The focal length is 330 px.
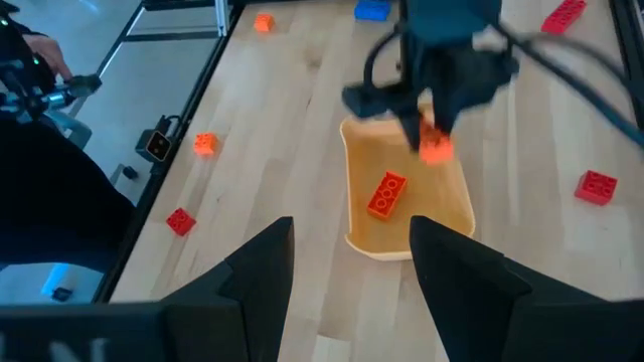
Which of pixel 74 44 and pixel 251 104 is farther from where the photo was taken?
pixel 74 44

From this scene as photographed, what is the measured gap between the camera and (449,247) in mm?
80

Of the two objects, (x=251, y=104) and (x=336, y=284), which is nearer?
(x=336, y=284)

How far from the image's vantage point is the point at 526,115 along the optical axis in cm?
48.6

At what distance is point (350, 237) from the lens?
407mm

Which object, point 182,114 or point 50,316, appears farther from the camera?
point 182,114

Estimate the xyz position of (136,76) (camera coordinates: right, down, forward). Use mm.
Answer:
(-1384, -764, 2409)

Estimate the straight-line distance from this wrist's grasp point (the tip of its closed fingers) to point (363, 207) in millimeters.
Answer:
362

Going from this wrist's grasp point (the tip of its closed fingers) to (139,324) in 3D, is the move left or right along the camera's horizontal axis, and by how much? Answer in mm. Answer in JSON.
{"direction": "left", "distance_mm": 30}

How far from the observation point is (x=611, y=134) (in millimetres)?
444

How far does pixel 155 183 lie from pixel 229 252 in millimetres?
213

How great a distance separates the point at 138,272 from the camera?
0.51 metres

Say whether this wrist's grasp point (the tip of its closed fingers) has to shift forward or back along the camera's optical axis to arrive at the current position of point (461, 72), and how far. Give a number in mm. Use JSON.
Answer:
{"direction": "forward", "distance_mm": 166}

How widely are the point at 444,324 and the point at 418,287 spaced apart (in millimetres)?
354

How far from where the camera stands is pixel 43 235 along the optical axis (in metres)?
0.64

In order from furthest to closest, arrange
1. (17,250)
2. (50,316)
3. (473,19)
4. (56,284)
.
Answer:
(56,284) → (17,250) → (473,19) → (50,316)

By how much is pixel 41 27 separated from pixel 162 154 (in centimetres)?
373.1

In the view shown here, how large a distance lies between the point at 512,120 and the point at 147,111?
2.29 m

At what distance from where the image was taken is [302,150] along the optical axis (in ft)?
1.80

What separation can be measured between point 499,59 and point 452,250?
270 millimetres

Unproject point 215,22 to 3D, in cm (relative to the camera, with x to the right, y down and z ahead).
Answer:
(-26.1, -38.9, 80.1)

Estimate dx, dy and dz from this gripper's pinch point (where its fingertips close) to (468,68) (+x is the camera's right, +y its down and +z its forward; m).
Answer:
(0.116, -0.112, 0.165)

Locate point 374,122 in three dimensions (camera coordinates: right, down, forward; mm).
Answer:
(82, -84, 484)

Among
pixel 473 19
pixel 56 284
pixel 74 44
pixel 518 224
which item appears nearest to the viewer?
pixel 473 19

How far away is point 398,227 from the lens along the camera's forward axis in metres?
0.45

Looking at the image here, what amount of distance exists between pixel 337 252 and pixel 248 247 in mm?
386

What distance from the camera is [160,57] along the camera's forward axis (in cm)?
244.9
